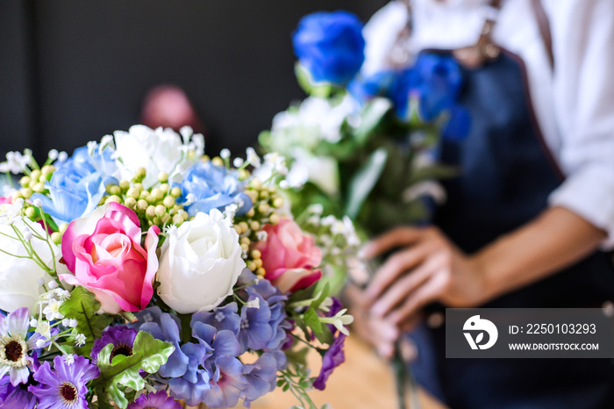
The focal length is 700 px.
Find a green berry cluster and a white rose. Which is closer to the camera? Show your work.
Green berry cluster: pixel (256, 220), depth ≈ 53.3 cm
White rose: pixel (199, 263), depth ≈ 44.9 cm
Depths: 44.9 < 53.3
Closer to the camera: white rose
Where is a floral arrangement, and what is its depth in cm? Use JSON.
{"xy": [366, 127], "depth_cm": 76.9}
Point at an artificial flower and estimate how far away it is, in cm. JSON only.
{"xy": [111, 257], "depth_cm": 44.6}
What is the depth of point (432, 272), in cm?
83.7
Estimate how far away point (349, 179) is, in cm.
78.4
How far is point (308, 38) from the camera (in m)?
0.74
